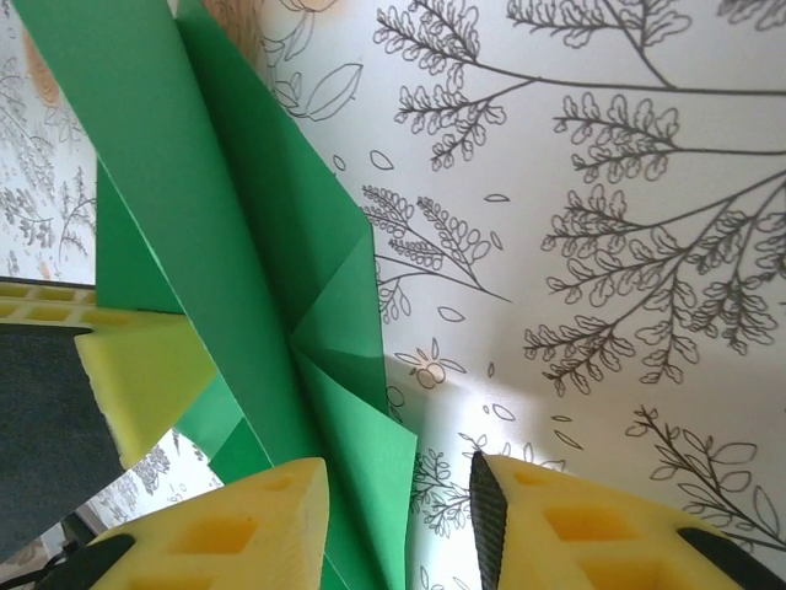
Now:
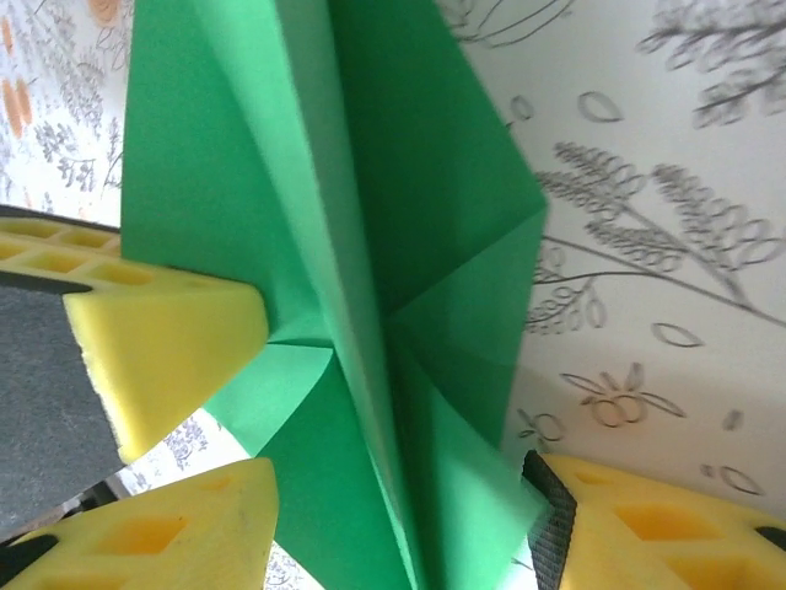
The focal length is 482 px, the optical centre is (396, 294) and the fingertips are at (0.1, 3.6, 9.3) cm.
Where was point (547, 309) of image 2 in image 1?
[378, 306]
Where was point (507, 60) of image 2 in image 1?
[325, 130]
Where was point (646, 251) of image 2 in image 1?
[423, 257]
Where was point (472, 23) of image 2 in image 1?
[301, 105]
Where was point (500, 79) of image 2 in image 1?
[323, 143]
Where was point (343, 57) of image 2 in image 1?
[217, 133]
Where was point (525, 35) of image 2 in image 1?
[332, 112]
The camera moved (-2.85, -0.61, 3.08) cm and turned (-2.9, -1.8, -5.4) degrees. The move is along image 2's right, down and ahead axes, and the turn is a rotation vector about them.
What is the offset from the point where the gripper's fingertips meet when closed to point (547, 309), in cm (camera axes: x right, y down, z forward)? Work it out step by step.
Match in image 1: (378, 306)
Lens distortion: small
Without the rotation = (378, 306) rotated by (2.9, 1.8, 5.4) degrees = (393, 281)
Disparity in x = 393 - 547 = -154 px
Pixels from centre = 393 - 396 = -3 px
Depth = (focal length * move right - pixels from centre * move ahead) / disparity = (482 * (-2.85) - (-3) * 3.08) / (-154) = (-1373.7 - (-9.24)) / (-154) = -1364.46 / (-154) = 8.9 cm
Right of the camera = (x - centre x) * depth / focal length = (547 - 396) * 8.9 / 482 = 2.8 cm
Down from the camera = (y - centre y) * depth / focal length = (309 - 294) * 8.9 / 482 = 0.3 cm
Offset = (right, down, depth) - fingertips = (2.8, 0.3, 8.9) - (0.1, 3.6, 9.3) = (2.7, -3.3, -0.4) cm
Is that point where the fingertips would close? no
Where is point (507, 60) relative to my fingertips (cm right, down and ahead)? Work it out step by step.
Match in image 1: (325, 130)
Lens distortion: small
Without the rotation = (325, 130) rotated by (2.9, 1.8, 5.4) degrees = (356, 98)
Disparity in x = 356 - 507 = -151 px
Pixels from centre = 356 - 396 = -40 px
Depth = (focal length * move right - pixels from centre * move ahead) / disparity = (482 * (-2.85) - (-40) * 3.08) / (-151) = (-1373.7 - (-123.2)) / (-151) = -1250.5 / (-151) = 8.3 cm
Right of the camera = (x - centre x) * depth / focal length = (507 - 396) * 8.3 / 482 = 1.9 cm
Down from the camera = (y - centre y) * depth / focal length = (60 - 294) * 8.3 / 482 = -4.0 cm
Offset = (right, down, depth) - fingertips = (1.9, -4.0, 8.3) - (0.1, 3.6, 9.3) = (1.8, -7.6, -1.0) cm
Is that point where the fingertips would close? no
